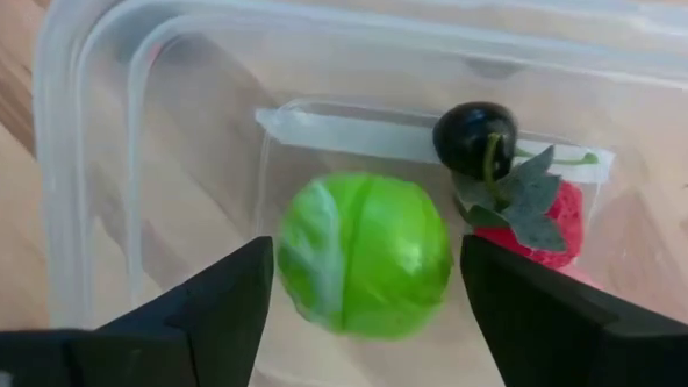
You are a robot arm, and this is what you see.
From where the picture was taken, the red strawberry @ 565,213 is about 11 cm away.
In the gripper's camera frame, the direction toward the red strawberry @ 565,213 is up.
The lateral shift required before the jaws line up with the red strawberry @ 565,213 is 6 cm right.
